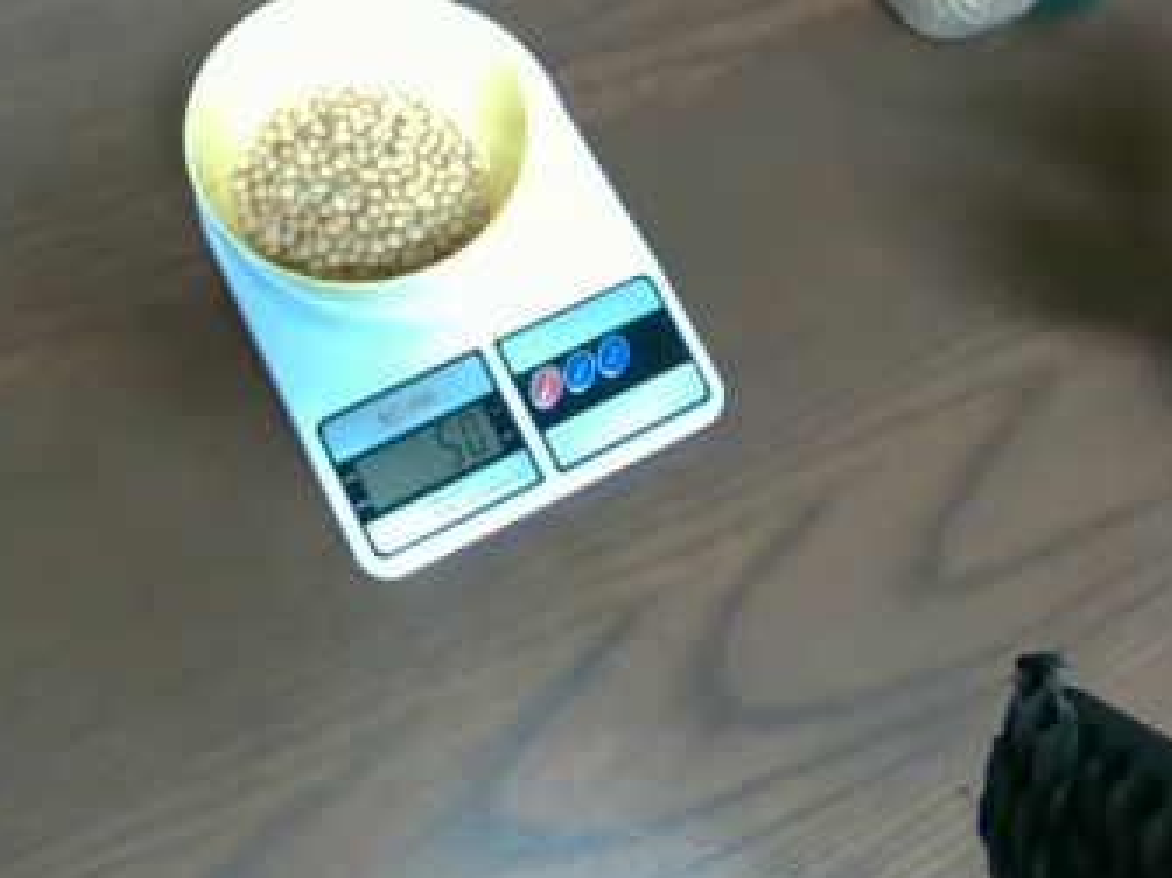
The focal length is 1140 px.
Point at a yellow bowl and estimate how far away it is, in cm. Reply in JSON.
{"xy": [358, 33], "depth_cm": 41.7}
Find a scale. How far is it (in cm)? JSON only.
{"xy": [488, 379], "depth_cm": 42.4}
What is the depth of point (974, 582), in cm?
42.5
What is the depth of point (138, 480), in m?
0.424
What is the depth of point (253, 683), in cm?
40.0
